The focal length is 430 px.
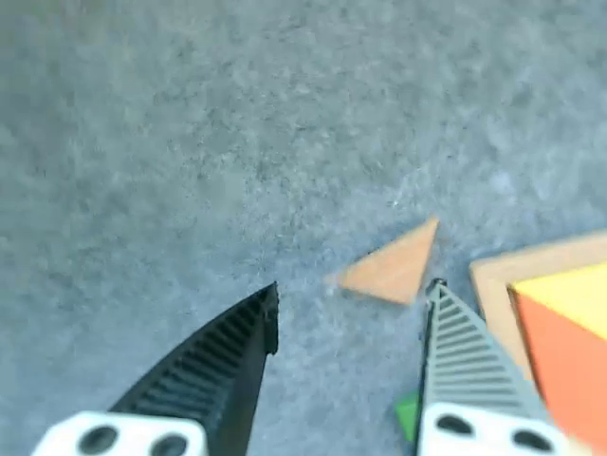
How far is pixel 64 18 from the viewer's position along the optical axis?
18.5 cm

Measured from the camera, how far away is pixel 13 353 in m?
0.21

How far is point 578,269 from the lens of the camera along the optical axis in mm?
148

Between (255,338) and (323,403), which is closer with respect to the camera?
(255,338)

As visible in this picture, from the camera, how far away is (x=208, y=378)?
0.290ft

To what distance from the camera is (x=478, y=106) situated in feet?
0.52

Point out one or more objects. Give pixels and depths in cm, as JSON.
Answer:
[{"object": "tan triangle", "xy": [391, 269], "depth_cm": 16.8}]

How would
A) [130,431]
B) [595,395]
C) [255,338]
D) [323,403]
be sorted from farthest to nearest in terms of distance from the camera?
[323,403] > [595,395] > [255,338] > [130,431]

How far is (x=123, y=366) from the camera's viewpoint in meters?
0.20

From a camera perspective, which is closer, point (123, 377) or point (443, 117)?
point (443, 117)

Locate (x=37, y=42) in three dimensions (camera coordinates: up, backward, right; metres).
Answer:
(0.082, -0.188, -0.117)

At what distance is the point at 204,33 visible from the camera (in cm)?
17.3

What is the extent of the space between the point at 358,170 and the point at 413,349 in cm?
7.4

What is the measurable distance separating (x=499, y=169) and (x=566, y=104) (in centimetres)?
3.1

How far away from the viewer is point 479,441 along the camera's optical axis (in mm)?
71

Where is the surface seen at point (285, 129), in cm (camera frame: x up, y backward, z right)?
(3.9, -17.1, -0.7)

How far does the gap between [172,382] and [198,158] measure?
0.368ft

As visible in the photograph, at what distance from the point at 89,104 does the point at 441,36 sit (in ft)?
0.48
